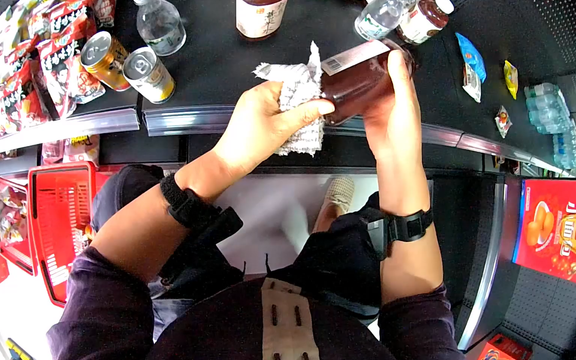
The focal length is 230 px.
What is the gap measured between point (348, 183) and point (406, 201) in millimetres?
550

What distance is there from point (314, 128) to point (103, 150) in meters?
0.771

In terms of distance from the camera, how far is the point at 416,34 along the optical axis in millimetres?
369

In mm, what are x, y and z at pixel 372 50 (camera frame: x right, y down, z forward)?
(95, -144, 217)

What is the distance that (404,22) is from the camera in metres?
0.373

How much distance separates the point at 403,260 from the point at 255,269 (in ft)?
1.905

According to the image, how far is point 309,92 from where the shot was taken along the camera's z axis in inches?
8.65

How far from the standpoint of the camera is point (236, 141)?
237mm

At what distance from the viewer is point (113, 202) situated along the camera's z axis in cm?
25.2

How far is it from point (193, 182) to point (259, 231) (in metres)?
0.540

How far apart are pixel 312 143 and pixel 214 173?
0.349 ft

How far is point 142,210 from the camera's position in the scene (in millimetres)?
220

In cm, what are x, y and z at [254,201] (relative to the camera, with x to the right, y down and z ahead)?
(-10.8, 7.0, 73.3)

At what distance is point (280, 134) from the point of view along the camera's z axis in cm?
23.2

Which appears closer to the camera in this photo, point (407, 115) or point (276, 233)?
point (407, 115)

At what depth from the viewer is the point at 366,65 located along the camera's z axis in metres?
0.216

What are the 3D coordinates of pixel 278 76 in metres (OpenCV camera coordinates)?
(-0.009, -0.107, 0.224)

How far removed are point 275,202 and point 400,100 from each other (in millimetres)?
579

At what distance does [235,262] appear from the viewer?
0.735 m
